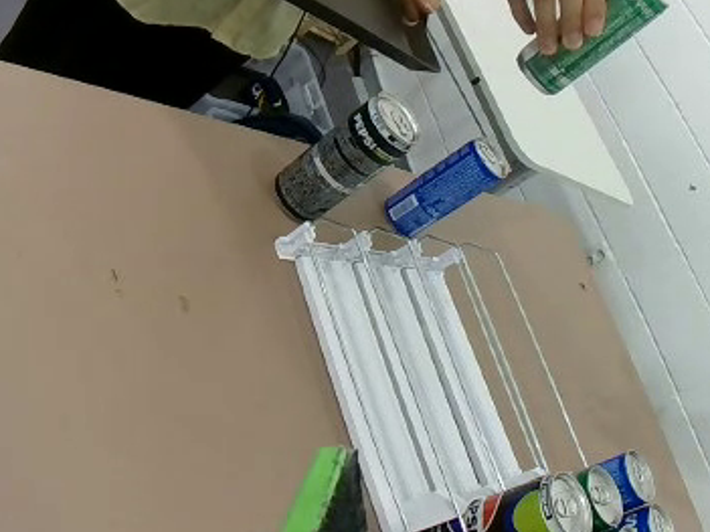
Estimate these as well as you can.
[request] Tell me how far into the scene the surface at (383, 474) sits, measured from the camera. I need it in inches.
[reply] The camera sees the surface at (383, 474) at a depth of 22.8 in.
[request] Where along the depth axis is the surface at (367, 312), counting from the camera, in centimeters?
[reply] The surface at (367, 312) lies at roughly 66.9 cm from the camera.
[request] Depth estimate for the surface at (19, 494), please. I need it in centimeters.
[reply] The surface at (19, 494) sits 37.5 cm from the camera.
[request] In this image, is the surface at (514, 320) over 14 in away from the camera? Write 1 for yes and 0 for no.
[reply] 1
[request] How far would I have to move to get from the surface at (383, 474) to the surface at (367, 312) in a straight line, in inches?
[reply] From the surface at (383, 474) to the surface at (367, 312) it is 6.1 in.
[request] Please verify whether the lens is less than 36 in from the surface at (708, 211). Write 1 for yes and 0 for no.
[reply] 0
